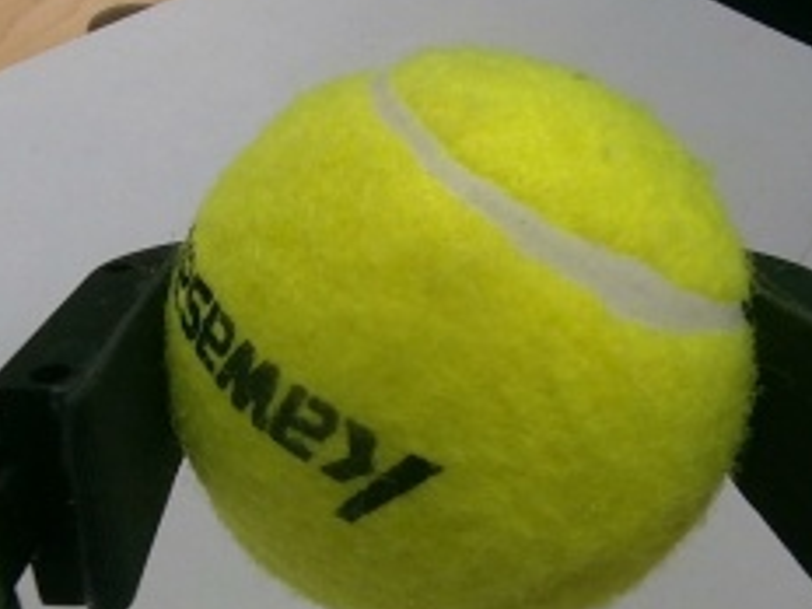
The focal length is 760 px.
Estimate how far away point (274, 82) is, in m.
0.33
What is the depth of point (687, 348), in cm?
7.4
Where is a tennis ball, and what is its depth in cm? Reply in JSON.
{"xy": [460, 337], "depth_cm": 7.0}
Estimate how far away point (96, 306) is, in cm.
9.0
